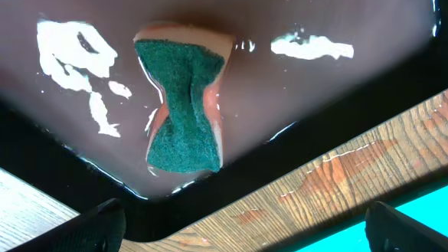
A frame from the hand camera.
<question>How far ahead, along the approach direction, is the sponge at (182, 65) from the gripper fingers?
A. 0.031m
B. 0.018m
C. 0.095m
D. 0.054m</question>
<answer>D</answer>
<question>How much farther forward along the tool axis is the black tray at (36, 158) than the fingertips?
A. 0.210m
B. 0.061m
C. 0.113m</question>
<answer>B</answer>
<question>Should the end effector go left or right so it's aligned with the black tray?
A. left
B. right</question>
<answer>A</answer>
<question>Work out how much the end effector should move sideways and vertically to point at the sponge.
A. left by 0.031m and down by 0.044m
B. right by 0.031m and up by 0.044m
C. right by 0.031m and down by 0.044m
D. left by 0.031m and up by 0.044m</question>
<answer>D</answer>
